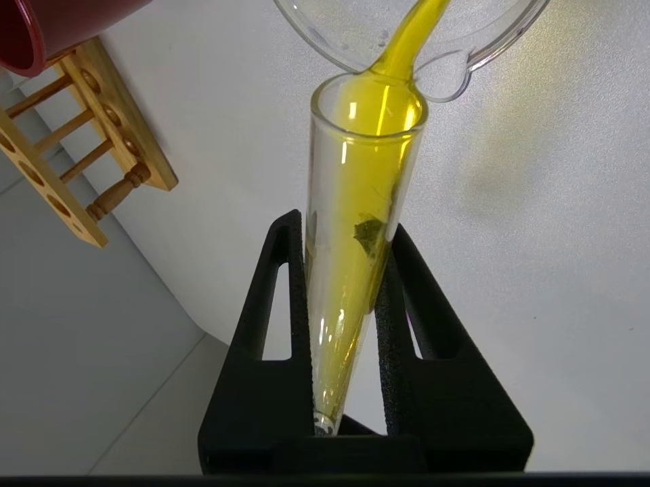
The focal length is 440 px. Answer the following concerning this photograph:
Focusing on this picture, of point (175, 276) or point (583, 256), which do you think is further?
point (175, 276)

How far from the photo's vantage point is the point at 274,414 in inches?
2.86

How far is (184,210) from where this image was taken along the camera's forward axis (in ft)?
1.361

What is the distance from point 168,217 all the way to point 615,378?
397mm

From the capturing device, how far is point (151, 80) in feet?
0.929

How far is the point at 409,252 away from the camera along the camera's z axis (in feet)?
0.370

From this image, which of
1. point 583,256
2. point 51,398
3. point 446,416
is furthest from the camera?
point 51,398

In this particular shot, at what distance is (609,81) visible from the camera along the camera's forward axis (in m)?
0.140

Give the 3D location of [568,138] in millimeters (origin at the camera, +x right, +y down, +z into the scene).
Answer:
(87, -38, 160)

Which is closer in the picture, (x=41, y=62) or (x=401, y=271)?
(x=401, y=271)

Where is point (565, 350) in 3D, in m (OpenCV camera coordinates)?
(0.131, 0.058, 0.245)

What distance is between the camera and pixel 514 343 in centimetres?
26.6

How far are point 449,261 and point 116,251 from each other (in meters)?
0.501

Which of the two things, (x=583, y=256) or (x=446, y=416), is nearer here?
(x=446, y=416)

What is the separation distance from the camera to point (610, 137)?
15.2cm

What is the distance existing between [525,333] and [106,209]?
306mm

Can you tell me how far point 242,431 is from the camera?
0.228 ft

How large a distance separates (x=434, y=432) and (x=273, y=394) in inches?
1.06

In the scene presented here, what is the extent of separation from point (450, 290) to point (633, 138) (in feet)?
0.443

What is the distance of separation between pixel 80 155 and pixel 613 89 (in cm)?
49.3

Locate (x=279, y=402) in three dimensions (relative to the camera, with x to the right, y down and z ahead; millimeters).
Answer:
(-8, 27, 75)

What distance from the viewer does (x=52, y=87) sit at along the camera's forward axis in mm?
307

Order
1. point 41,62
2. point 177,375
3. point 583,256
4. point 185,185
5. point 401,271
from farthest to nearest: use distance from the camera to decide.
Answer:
point 177,375 > point 185,185 > point 583,256 > point 41,62 > point 401,271
